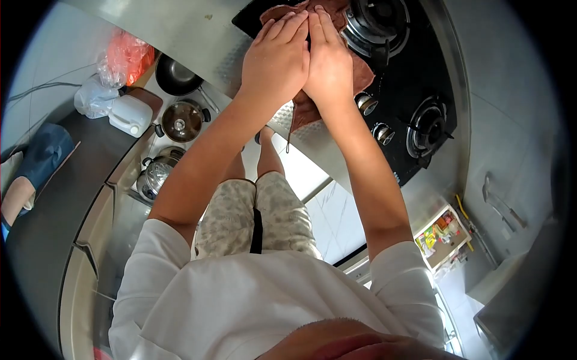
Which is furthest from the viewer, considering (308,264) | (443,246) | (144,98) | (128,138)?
(443,246)

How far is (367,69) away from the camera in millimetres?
306

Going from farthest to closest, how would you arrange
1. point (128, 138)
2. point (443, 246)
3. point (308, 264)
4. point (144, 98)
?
point (443, 246), point (144, 98), point (128, 138), point (308, 264)

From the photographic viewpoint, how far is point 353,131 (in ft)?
0.862

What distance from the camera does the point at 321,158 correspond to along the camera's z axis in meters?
0.445

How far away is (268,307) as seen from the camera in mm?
153

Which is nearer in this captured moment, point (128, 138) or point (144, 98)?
point (128, 138)

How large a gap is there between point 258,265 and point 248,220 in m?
0.408

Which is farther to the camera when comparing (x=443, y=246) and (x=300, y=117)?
(x=443, y=246)

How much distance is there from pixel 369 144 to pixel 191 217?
31.1cm

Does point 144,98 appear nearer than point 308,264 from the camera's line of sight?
No

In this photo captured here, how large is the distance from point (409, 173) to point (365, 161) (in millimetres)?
422

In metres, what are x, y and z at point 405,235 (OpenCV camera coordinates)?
(0.230, 0.110, 0.276)

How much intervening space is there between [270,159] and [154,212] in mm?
752

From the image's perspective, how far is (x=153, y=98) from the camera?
2.775ft

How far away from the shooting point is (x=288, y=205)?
657mm

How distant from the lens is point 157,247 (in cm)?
20.3

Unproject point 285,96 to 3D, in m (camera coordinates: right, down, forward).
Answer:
(0.004, -0.111, 0.239)

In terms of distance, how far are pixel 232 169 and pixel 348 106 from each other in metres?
0.788

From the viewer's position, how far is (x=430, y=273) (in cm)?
20.2

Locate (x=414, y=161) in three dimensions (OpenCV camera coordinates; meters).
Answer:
(0.457, -0.051, 0.516)

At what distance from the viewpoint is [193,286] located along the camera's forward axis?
186mm

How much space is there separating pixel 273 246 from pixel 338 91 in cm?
44.6
